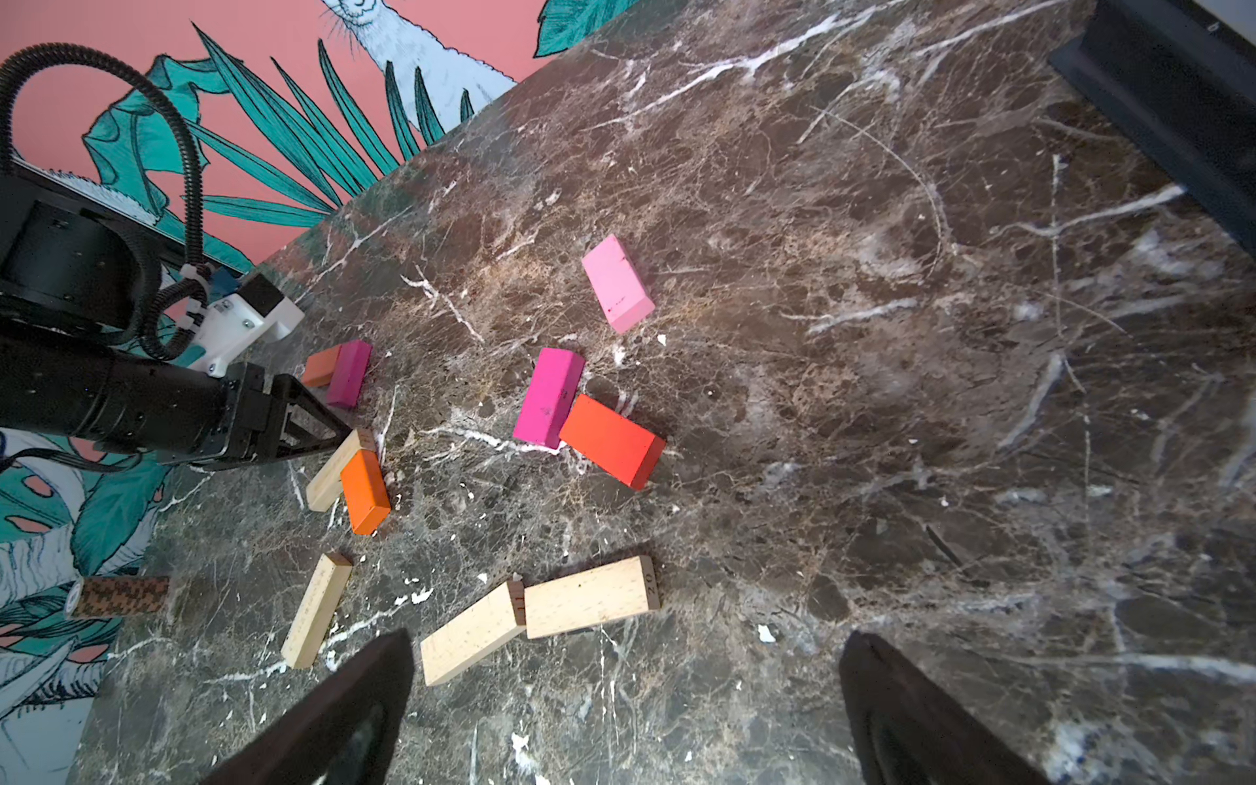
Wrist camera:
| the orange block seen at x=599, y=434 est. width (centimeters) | 2.9 |
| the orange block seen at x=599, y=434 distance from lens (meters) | 0.255 |
